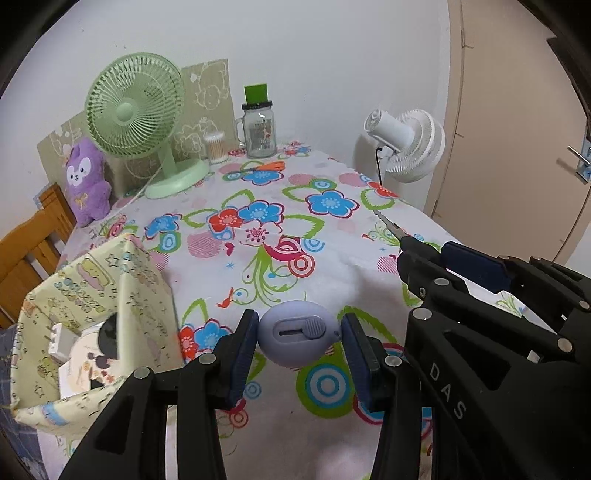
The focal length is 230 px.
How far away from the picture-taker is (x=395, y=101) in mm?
702

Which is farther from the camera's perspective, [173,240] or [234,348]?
[173,240]

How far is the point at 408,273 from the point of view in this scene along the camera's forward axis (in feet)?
0.39

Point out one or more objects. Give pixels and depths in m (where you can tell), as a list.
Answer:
- cotton swab tub (216, 148): 0.494 m
- white fan (410, 144): 0.615 m
- flowered tablecloth (259, 229): 0.310 m
- green desk fan (137, 111): 0.250 m
- wooden chair (26, 244)
- round lavender box cutter (296, 332): 0.112 m

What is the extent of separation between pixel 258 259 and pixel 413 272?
0.19 metres

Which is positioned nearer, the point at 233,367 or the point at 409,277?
the point at 233,367

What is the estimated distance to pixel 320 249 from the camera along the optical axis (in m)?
0.28

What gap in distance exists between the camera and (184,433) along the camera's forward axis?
4.1cm

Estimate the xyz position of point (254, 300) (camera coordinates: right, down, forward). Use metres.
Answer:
(-0.045, 0.044, 0.230)

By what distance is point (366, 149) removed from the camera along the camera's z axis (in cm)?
80.9

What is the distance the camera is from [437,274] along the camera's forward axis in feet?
0.32

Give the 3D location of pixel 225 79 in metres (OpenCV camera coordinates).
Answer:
(-0.191, -0.473, 0.440)

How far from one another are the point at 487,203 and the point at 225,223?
1.20 m

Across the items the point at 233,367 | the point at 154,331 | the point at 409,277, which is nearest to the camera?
the point at 233,367

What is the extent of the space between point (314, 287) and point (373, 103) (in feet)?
2.63

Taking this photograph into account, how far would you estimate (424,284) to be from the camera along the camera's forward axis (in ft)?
0.32

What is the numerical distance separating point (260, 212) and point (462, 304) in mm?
310

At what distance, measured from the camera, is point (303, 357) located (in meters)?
0.11
